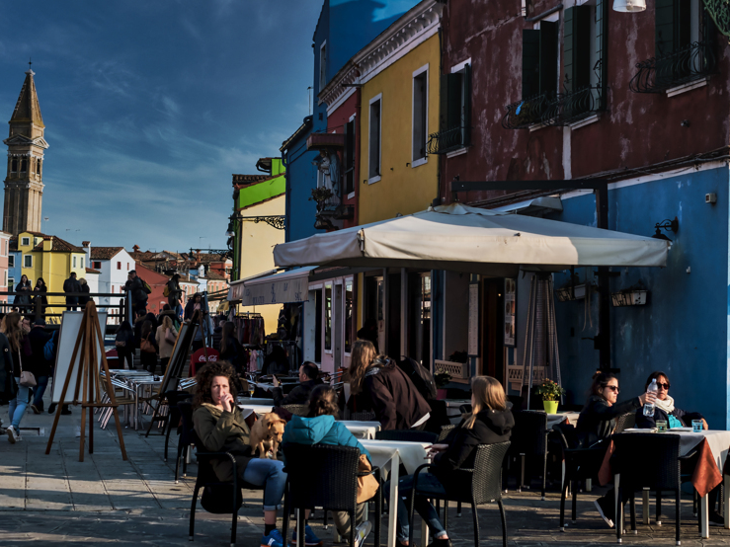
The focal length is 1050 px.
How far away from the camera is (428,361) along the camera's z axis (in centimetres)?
1795

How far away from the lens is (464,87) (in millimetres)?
16378

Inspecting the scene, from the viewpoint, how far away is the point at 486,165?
1554cm

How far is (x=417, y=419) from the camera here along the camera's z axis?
9.61 m

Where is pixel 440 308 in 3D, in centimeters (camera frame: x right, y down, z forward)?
(125, 58, 1737)

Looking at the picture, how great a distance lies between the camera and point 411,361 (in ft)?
37.6

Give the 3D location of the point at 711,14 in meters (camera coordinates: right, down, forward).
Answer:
(3.25, -2.44, 9.78)

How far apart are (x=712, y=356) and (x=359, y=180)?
43.5ft

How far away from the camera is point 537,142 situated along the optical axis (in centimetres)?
1398

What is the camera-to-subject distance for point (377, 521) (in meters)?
7.02

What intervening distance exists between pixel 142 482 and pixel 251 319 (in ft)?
73.1

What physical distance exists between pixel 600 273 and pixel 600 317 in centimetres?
51

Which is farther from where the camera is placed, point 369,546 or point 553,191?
point 553,191

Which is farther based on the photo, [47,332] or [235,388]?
[47,332]

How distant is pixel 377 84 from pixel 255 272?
83.9 ft

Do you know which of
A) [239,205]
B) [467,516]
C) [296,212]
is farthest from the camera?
[239,205]

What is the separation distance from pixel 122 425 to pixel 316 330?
34.9 feet

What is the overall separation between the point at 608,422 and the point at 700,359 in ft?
6.79

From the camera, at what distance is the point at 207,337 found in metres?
22.9

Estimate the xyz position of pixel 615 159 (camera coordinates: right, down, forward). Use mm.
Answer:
(2892, -1316, 12020)

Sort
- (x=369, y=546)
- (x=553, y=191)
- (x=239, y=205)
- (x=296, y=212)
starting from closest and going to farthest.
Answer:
(x=369, y=546) → (x=553, y=191) → (x=296, y=212) → (x=239, y=205)

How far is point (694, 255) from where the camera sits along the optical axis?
34.5 ft

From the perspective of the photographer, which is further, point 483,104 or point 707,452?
point 483,104
